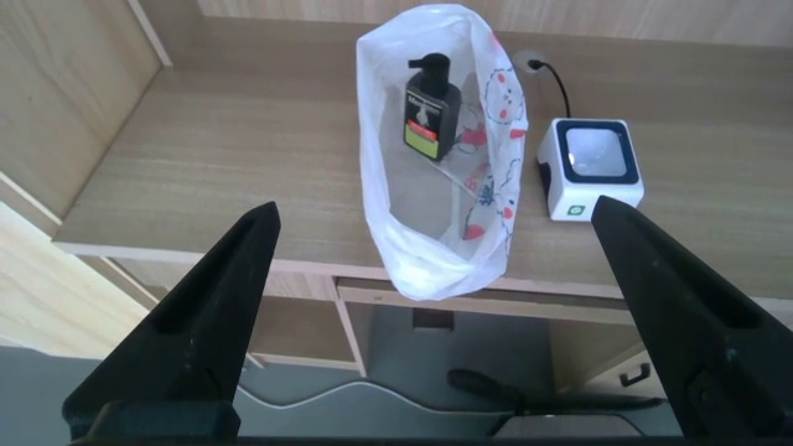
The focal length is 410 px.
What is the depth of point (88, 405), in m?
0.067
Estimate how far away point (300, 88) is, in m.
0.596
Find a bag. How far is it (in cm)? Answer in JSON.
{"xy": [434, 185], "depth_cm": 49.9}
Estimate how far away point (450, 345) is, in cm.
106.5
